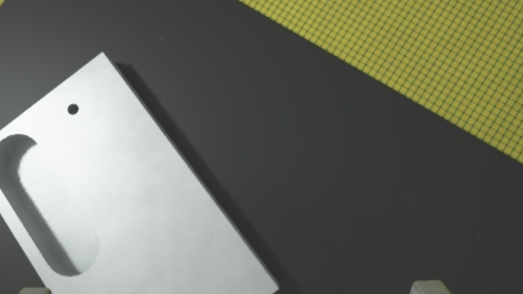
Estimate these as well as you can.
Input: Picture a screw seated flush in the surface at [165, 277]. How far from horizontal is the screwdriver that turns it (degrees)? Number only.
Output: 90
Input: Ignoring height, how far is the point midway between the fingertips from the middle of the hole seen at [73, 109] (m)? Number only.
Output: 0.16
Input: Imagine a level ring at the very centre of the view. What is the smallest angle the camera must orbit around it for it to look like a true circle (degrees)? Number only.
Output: 10
